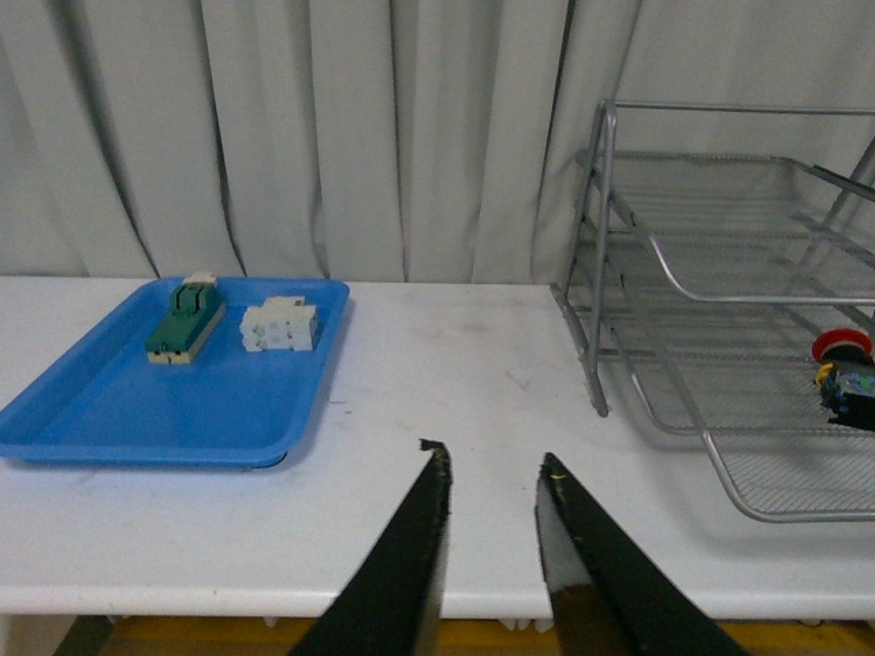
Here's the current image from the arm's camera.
What are the camera-frame x, y, z coordinates of the white blocky component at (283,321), in inches? The axes are x right, y down, z forward. (-6.7, -0.6, 23.8)
